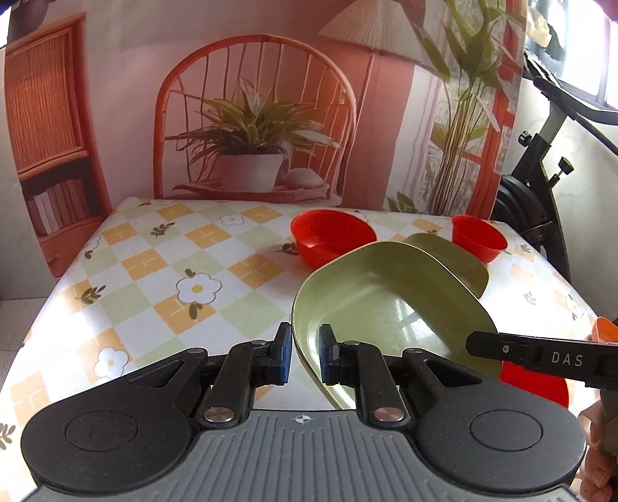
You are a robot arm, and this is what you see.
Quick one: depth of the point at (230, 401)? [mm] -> 64mm
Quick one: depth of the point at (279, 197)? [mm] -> 646mm
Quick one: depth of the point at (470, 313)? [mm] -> 195mm
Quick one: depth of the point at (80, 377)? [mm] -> 216mm
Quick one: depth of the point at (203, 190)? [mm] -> 601mm
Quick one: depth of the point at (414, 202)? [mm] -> 731mm
